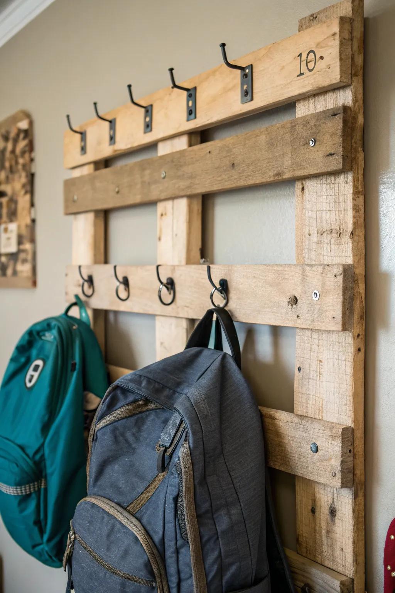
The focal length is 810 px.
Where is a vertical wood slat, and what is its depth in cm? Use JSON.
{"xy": [176, 248], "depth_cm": 177.8}
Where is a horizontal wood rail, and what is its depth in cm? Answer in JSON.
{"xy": [223, 94], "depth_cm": 162.3}
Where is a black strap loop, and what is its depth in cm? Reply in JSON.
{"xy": [206, 332], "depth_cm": 164.9}
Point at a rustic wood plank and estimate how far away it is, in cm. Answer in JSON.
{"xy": [243, 293], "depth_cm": 159.5}
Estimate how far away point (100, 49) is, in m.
2.074
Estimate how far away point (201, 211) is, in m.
1.757
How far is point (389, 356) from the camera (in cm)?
141.0
